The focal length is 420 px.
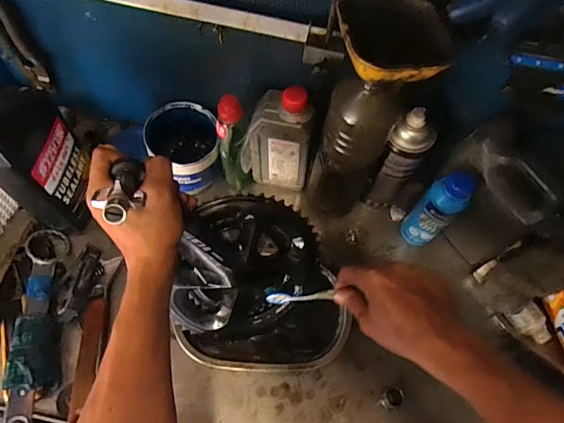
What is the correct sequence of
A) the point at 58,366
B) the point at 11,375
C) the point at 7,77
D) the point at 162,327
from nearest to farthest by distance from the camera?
the point at 162,327 < the point at 11,375 < the point at 58,366 < the point at 7,77

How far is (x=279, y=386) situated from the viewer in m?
0.520

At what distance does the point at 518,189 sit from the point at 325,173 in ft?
0.720

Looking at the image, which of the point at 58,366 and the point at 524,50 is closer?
the point at 524,50

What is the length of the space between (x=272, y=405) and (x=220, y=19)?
44.4cm

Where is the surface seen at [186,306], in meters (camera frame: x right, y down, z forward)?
(-0.113, 0.112, 0.502)

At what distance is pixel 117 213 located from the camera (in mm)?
326

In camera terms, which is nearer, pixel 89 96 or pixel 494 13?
pixel 494 13

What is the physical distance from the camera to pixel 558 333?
546 millimetres

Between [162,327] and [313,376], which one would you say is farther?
[313,376]

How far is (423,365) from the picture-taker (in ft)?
1.274

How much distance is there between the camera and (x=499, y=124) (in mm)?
485

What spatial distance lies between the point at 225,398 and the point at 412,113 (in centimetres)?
40.2

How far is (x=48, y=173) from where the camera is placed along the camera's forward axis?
0.501 m

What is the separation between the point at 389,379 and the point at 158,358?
31.2 centimetres

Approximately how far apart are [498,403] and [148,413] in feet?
0.953

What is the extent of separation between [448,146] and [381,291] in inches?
10.06

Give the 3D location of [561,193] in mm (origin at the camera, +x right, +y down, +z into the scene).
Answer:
(394, -25, 598)

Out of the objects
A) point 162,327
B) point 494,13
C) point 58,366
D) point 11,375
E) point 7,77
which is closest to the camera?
point 494,13

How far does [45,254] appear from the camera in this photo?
57.6 cm

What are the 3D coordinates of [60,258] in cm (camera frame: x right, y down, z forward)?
(-30.5, 6.5, 58.5)

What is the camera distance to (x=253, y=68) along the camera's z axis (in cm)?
53.7

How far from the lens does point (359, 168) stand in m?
0.535
